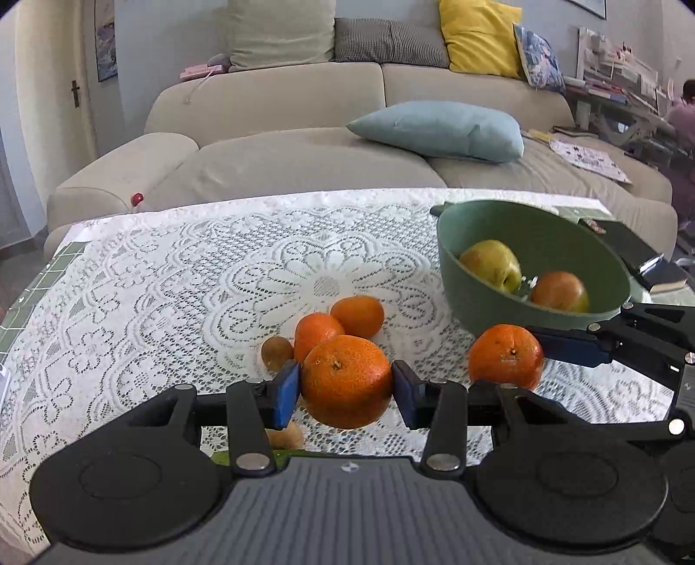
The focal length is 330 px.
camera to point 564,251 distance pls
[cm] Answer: 30.5 cm
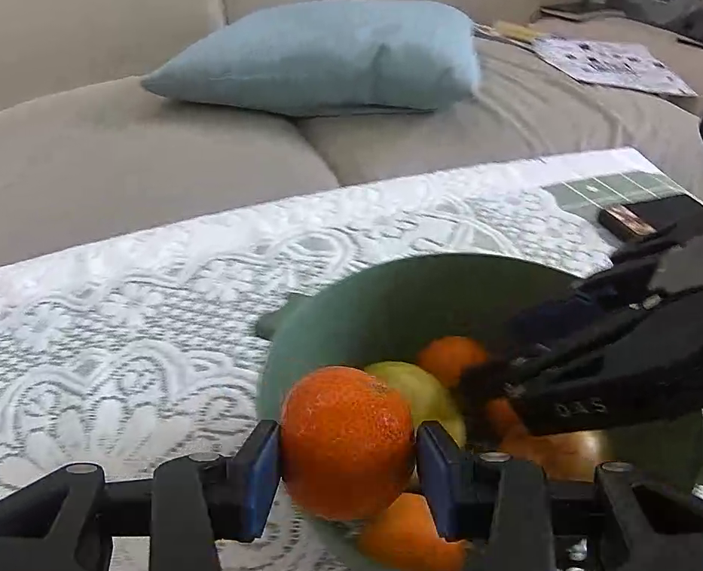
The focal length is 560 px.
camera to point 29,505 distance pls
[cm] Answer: 7.7 cm
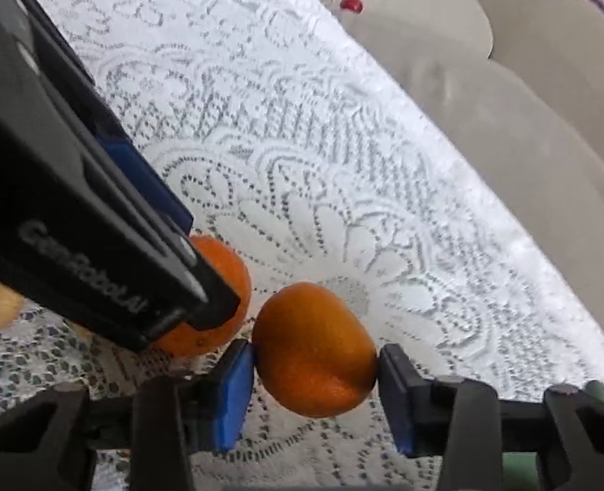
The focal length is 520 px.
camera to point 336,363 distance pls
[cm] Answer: 13.2 cm
